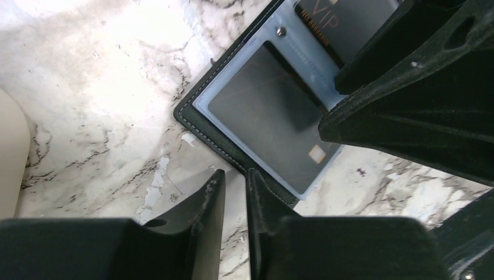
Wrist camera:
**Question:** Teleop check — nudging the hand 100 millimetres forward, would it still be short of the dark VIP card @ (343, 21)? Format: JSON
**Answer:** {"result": false}

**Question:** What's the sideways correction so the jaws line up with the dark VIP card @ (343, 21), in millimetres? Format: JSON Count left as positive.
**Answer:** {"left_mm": -65}

